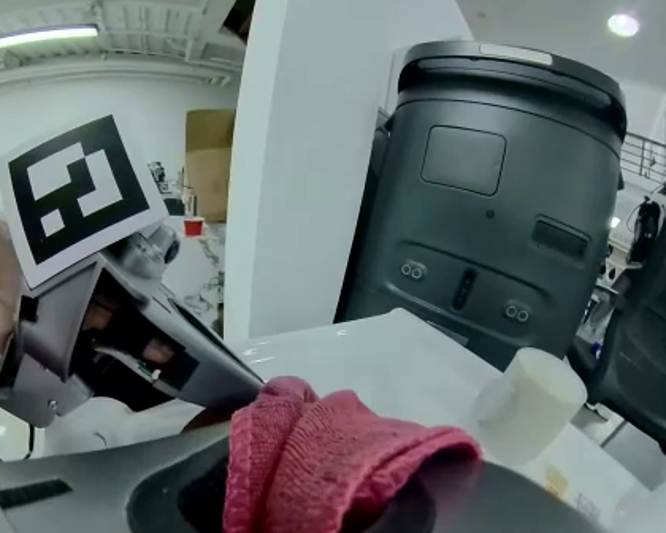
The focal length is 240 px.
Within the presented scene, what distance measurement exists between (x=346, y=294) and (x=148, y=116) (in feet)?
11.99

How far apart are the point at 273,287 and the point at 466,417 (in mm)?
400

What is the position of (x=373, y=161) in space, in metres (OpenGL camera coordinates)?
(0.109, 0.274, -0.614)

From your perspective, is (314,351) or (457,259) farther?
(457,259)

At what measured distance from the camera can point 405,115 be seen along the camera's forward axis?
0.53 m

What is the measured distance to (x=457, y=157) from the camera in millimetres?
463

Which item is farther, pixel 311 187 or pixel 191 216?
pixel 191 216

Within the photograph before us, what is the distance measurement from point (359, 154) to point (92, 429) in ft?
1.95

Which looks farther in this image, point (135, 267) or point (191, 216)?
point (191, 216)

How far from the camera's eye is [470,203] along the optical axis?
1.515ft

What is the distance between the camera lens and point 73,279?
57 millimetres

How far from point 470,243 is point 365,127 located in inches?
12.53

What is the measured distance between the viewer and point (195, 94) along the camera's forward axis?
8.709 ft

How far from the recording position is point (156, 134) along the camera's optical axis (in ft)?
8.21

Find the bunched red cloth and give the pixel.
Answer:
[317, 473]

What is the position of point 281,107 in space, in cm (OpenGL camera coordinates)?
(-7.8, 27.5, -37.1)

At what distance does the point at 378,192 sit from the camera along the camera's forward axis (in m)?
0.60

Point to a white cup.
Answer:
(536, 406)

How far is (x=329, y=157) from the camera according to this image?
0.46 meters
